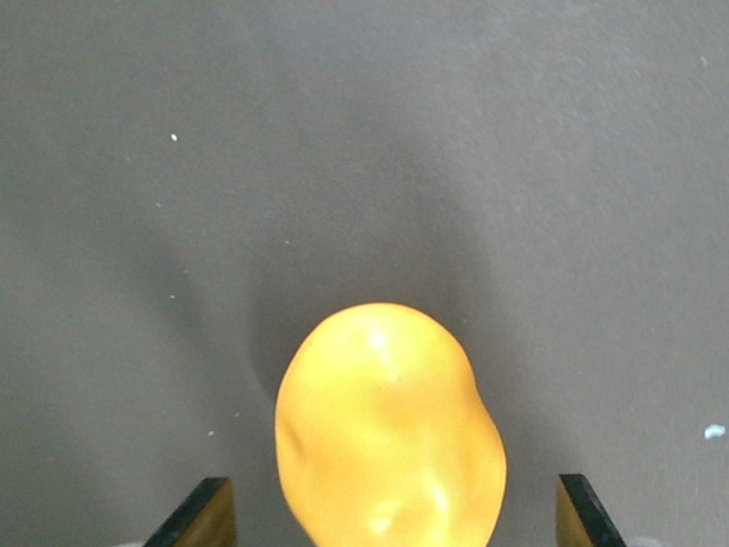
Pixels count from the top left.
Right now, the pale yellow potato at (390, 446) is 0.027 metres from the gripper tips.
